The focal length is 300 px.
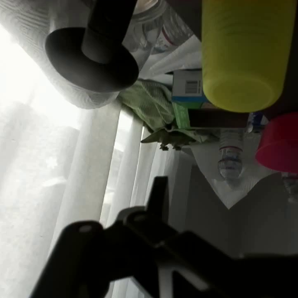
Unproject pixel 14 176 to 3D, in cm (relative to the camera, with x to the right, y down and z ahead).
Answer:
(-27.2, 5.8, 67.1)

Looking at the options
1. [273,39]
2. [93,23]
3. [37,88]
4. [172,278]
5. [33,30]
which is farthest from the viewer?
[37,88]

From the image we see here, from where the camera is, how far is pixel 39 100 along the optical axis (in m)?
0.750

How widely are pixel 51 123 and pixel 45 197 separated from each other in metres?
0.176

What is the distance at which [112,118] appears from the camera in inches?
32.81

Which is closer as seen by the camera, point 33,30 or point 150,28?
point 33,30

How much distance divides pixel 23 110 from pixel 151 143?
1.174 ft

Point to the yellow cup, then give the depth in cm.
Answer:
(247, 58), 18.8 cm

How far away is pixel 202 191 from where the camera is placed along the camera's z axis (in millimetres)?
1258

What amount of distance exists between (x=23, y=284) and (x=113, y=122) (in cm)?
42.1

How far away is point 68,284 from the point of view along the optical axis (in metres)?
0.085

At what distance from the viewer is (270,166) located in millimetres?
434

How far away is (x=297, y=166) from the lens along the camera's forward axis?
1.378 ft

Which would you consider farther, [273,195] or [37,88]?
[273,195]

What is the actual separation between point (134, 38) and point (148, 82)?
0.187m

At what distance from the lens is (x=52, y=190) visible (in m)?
0.720

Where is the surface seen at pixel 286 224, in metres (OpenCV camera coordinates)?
(0.552, 0.305, 1.155)

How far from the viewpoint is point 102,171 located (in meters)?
0.814
